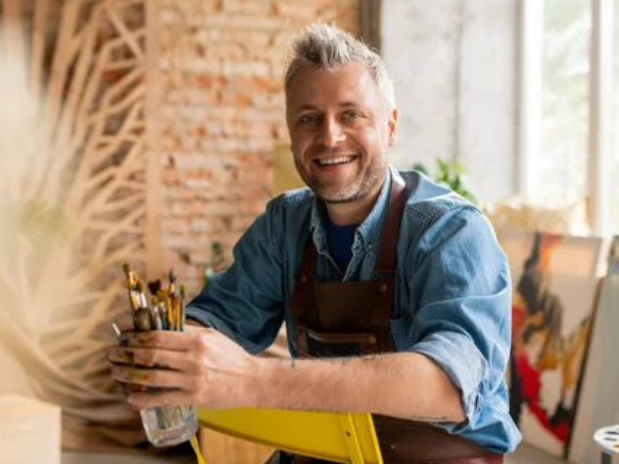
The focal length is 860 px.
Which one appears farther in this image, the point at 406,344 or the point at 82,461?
the point at 82,461

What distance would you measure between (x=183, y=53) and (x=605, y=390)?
3057 mm

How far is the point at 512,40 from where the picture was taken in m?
5.61

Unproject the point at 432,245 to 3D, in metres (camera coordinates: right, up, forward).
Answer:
(0.23, -0.02, 1.58)

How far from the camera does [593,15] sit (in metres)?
4.84

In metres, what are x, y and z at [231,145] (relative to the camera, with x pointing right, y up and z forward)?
(-0.47, 0.53, 5.27)

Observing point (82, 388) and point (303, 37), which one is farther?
point (82, 388)

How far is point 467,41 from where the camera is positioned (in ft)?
18.1

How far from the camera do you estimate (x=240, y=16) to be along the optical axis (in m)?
5.27

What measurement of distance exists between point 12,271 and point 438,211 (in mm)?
3610

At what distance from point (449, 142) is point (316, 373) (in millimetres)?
4439

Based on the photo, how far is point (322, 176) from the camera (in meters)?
1.74

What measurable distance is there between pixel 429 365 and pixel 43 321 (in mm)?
3968

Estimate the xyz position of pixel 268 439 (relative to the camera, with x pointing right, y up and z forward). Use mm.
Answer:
(-65, -334, 1386)

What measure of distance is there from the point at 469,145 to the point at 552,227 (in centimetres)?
121

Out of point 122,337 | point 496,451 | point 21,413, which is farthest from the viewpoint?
point 21,413

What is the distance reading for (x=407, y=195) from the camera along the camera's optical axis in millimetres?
1748

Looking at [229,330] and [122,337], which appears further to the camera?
[229,330]

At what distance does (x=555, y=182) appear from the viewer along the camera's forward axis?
17.5ft

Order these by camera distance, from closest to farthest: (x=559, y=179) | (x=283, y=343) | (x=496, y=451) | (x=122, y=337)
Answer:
1. (x=122, y=337)
2. (x=496, y=451)
3. (x=283, y=343)
4. (x=559, y=179)

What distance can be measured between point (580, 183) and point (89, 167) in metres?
2.87

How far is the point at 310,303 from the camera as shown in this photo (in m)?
1.80

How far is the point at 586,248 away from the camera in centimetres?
398
